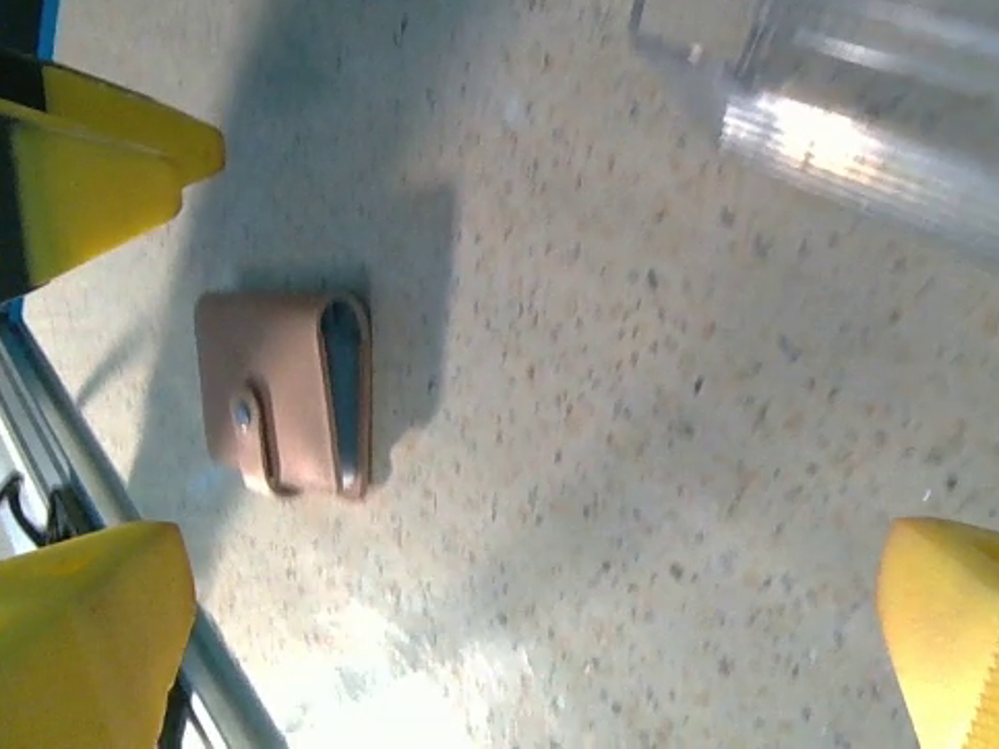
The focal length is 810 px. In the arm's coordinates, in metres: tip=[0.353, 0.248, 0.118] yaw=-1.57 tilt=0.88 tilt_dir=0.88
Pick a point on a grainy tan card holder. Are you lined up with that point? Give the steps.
Grainy tan card holder: pixel (284, 356)
Spot straight below the gripper: (878, 441)
Offset right in the picture ≈ -0.207 m
Offset up in the picture ≈ 0.012 m
Picture right, in the arm's axes = (cos(yaw), sin(yaw)) = (cos(-1.57), sin(-1.57)) = (0.001, -1.000)
Picture up, in the arm's axes = (-sin(yaw), cos(yaw)) = (1.000, 0.001)
Move = offset right * picture right + offset up * picture up = -0.207 * (0.001, -1.000) + 0.012 * (1.000, 0.001) = (0.012, 0.207) m
New position = tip + move = (0.353, 0.248) + (0.012, 0.207) = (0.365, 0.455) m
Length of the move = sqrt(0.012^2 + 0.207^2) = 0.207 m
Lined up (within 0.02 m)? 0.207 >= 0.02, so no
